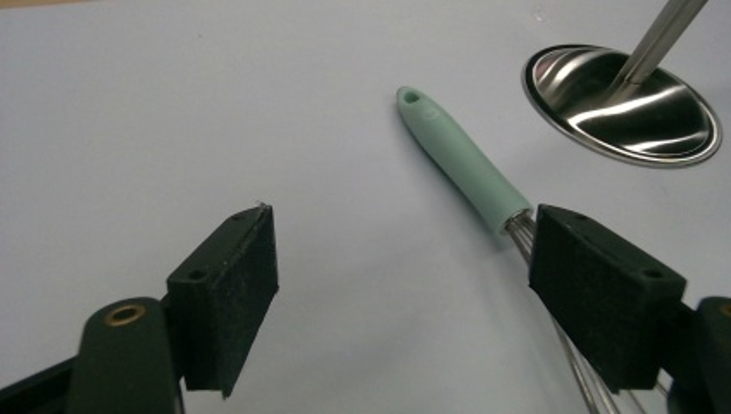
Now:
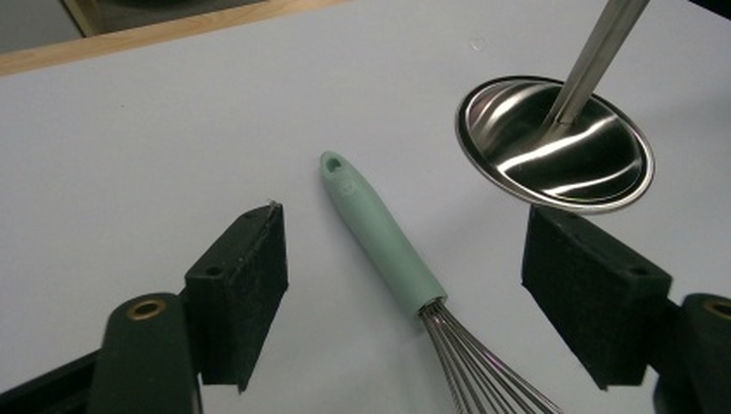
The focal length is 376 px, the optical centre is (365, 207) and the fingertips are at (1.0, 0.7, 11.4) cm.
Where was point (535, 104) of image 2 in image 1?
[604, 64]
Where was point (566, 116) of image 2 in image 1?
[637, 76]
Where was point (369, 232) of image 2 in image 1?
[452, 153]
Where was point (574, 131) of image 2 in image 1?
[645, 93]
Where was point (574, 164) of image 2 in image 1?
[646, 122]
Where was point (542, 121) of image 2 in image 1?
[612, 80]
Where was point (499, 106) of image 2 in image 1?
[565, 65]
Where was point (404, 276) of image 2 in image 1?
[488, 192]
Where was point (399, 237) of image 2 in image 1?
[479, 157]
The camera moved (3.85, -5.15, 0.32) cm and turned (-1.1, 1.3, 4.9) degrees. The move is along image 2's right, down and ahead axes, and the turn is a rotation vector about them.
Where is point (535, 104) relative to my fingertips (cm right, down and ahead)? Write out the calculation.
In image 1: (604, 64)
Lens distortion: small
Corrected for the turn = (604, 64) rotated by (1.1, -1.3, -4.9) degrees = (581, 38)
Shift in y = 38 − 104 = -66 px
Pixels from centre = 38 − 207 = -169 px
Depth = (focal length × move down − pixels from centre × move ahead) / shift = (376 × (-5.15) − (-169) × 0.32) / (-66) = (-1936.4 − (-54.08)) / (-66) = -1882.32 / (-66) = 28.5 cm
Right of the camera = (x − centre x) × depth / focal length = (535 − 365) × 28.5 / 376 = 12.9 cm
Down from the camera = (y − centre y) × depth / focal length = (104 − 207) × 28.5 / 376 = -7.8 cm
Offset = (right, down, depth) − fingertips = (12.9, -7.8, 28.5) − (1.0, 0.7, 11.4) = (11.9, -8.5, 17.1) cm
Between the fingers? no
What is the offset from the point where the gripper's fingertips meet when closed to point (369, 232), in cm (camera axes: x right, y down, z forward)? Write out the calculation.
In image 1: (452, 153)
Lens distortion: small
Corrected for the turn = (452, 153) rotated by (1.1, -1.3, -4.9) degrees = (438, 139)
Shift in y = 139 − 232 = -93 px
Pixels from centre = 139 − 207 = -68 px
Depth = (focal length × move down − pixels from centre × move ahead) / shift = (376 × (-5.15) − (-68) × 0.32) / (-93) = (-1936.4 − (-21.76)) / (-93) = -1914.64 / (-93) = 20.6 cm
Right of the camera = (x − centre x) × depth / focal length = (369 − 365) × 20.6 / 376 = 0.2 cm
Down from the camera = (y − centre y) × depth / focal length = (232 − 207) × 20.6 / 376 = 1.4 cm
Offset = (right, down, depth) − fingertips = (0.2, 1.4, 20.6) − (1.0, 0.7, 11.4) = (-0.8, 0.7, 9.2) cm
Between the fingers? no
